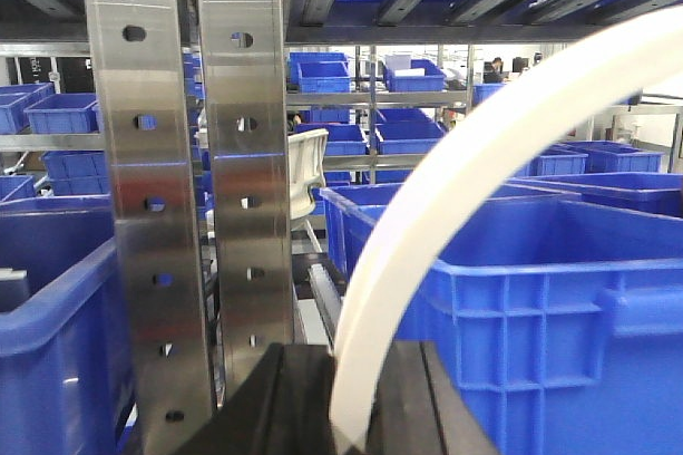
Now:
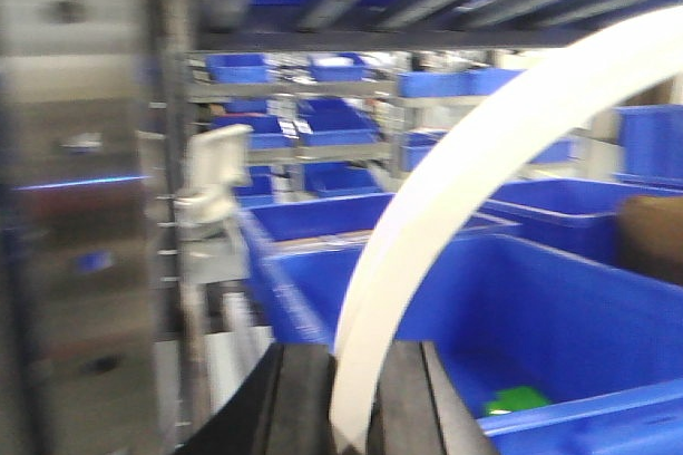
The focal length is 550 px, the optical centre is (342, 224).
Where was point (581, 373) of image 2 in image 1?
hidden
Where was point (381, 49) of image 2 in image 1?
[456, 42]
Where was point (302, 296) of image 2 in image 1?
hidden
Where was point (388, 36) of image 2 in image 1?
[461, 29]
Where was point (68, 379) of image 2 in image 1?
[224, 210]
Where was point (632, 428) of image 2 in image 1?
[652, 288]
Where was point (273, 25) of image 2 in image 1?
[356, 20]
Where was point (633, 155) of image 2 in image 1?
out of view
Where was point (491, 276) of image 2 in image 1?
[553, 237]
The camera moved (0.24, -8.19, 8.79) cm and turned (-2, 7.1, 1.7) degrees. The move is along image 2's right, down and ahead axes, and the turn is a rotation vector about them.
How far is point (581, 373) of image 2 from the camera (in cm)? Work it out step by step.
In image 1: hidden, so can't triangulate
Estimated depth ≈ 56.7 cm
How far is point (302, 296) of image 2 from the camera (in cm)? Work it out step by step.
In image 1: hidden, so can't triangulate
Estimated depth ≈ 65.4 cm
